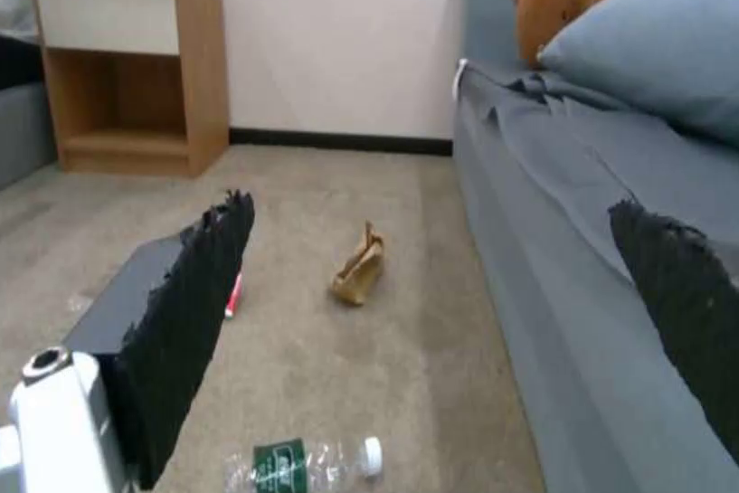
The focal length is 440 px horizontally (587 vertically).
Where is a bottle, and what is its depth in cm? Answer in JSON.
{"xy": [296, 467], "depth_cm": 49.7}
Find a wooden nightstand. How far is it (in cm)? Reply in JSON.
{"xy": [133, 40], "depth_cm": 121.8}
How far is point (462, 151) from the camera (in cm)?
119.8
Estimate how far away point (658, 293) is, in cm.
10.5
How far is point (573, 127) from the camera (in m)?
0.617
